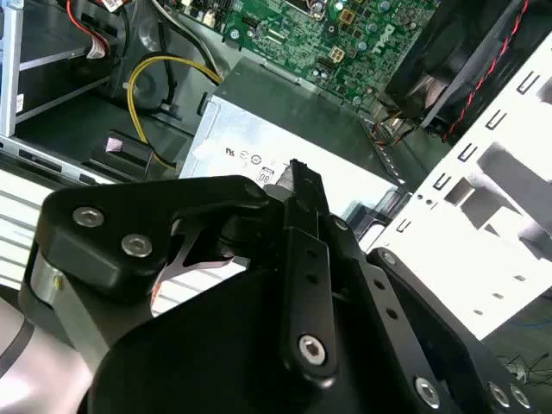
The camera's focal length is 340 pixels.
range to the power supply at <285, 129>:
21.1 cm.
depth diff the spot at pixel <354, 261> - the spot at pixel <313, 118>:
-16.0 cm.
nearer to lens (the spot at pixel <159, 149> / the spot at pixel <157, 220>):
The spot at pixel <157, 220>.
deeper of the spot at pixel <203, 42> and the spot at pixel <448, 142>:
The spot at pixel <203, 42>.
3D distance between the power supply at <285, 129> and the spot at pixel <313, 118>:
6.1 cm.
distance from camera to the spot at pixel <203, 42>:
31.1 cm.
